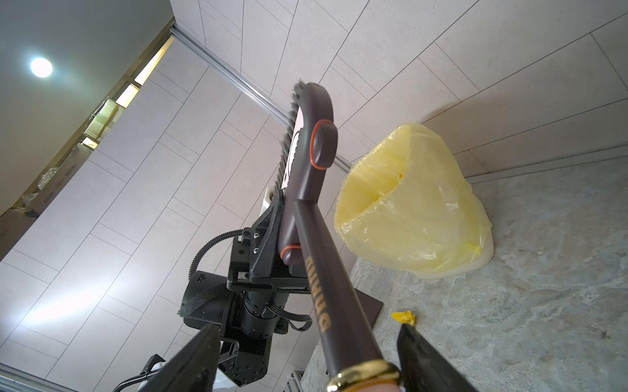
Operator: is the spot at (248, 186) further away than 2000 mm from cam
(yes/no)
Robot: no
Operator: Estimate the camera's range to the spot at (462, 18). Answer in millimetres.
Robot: 348 mm
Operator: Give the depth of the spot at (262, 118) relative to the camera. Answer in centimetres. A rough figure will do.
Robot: 83 cm
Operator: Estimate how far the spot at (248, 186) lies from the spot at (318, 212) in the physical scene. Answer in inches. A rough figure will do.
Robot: 27 in
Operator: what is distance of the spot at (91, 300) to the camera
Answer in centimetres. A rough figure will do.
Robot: 65 cm
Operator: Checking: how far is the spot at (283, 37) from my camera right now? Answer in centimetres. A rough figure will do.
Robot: 56 cm
